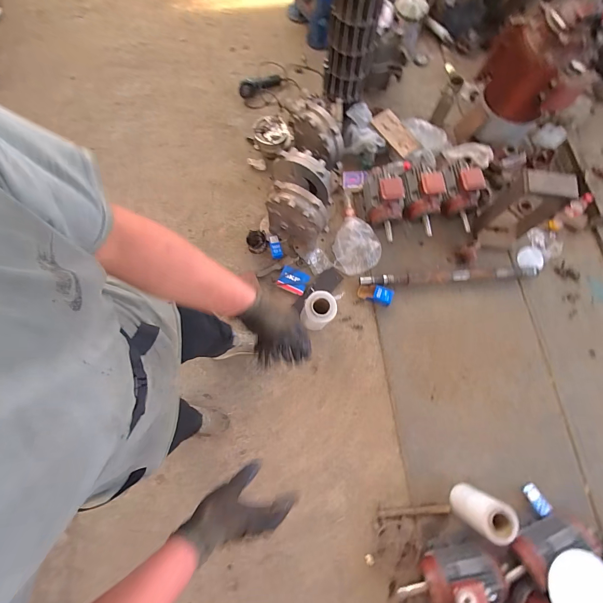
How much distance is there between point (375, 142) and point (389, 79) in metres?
0.51

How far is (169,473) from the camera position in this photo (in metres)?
1.34

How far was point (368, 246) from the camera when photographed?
158.8cm

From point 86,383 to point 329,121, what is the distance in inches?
58.31

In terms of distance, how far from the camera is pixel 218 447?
4.498 feet

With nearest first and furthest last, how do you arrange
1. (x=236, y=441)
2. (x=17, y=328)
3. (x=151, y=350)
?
1. (x=17, y=328)
2. (x=151, y=350)
3. (x=236, y=441)

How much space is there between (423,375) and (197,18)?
2529 mm

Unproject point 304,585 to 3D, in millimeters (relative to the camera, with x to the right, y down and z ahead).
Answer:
(13, 1129, 1261)

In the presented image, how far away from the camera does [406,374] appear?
4.867 ft

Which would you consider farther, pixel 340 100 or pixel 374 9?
pixel 340 100

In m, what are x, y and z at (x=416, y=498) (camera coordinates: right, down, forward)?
(0.484, 0.825, 1.329)

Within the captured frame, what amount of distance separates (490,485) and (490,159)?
1626 mm

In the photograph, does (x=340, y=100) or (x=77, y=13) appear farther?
(x=77, y=13)

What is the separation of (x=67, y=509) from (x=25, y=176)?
29.5 centimetres

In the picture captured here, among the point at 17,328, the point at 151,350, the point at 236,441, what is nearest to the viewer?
the point at 17,328

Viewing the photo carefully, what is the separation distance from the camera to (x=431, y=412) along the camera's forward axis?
1438mm

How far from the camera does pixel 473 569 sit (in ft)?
3.72

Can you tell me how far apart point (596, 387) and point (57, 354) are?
202.6 centimetres

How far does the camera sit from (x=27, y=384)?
0.24m

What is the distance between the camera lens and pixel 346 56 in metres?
1.53

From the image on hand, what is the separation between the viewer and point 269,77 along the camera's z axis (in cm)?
188.7

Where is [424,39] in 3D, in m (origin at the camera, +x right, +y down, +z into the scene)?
(0.847, -1.810, 2.189)

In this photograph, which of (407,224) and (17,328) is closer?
(17,328)
